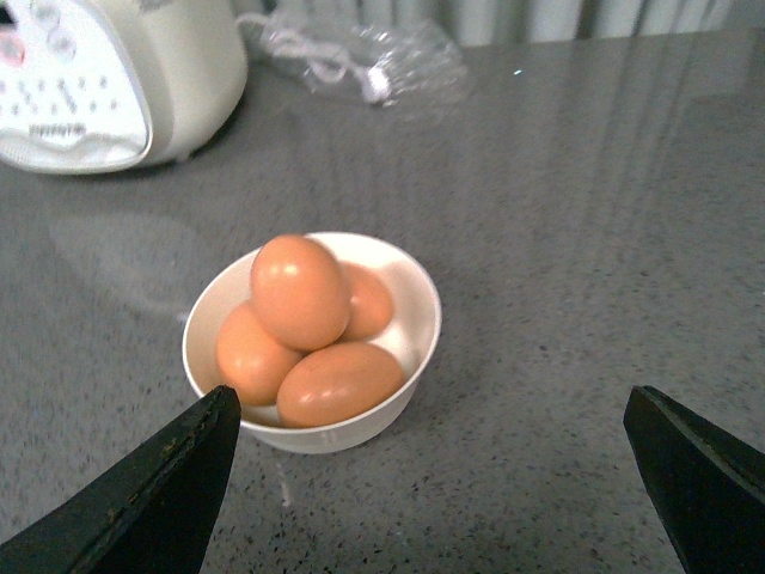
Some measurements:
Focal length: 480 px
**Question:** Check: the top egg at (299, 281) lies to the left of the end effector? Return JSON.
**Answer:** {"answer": true}

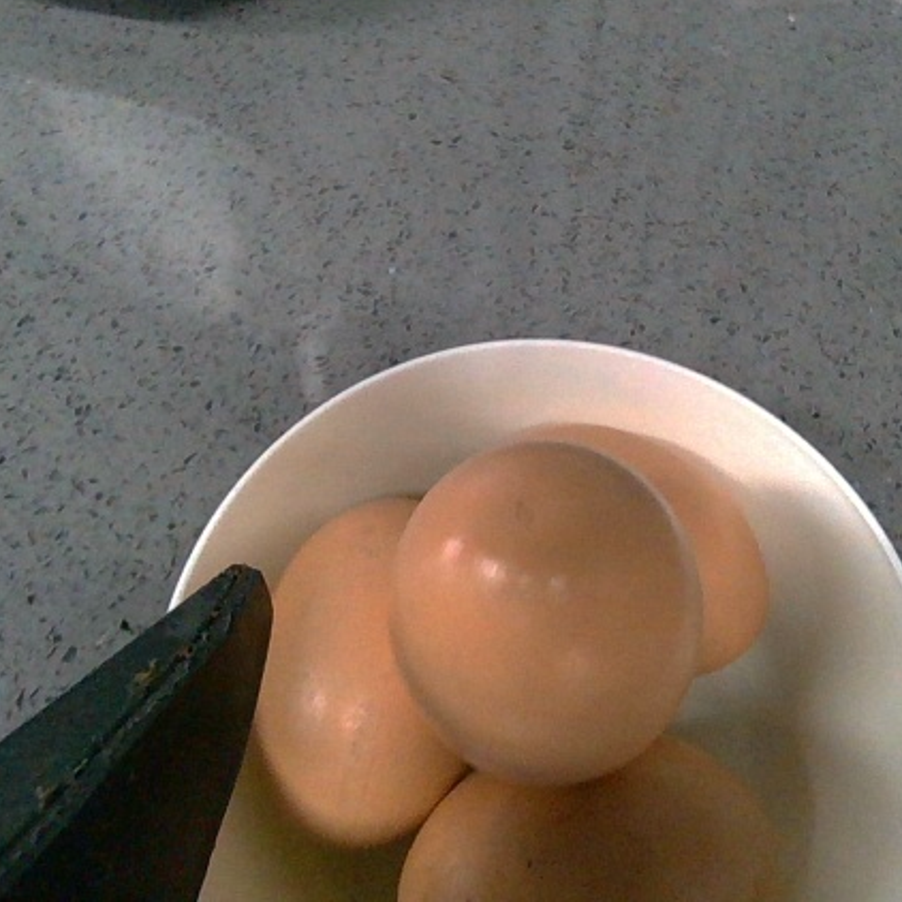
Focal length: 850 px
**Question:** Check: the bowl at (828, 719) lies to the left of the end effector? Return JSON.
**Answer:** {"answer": false}

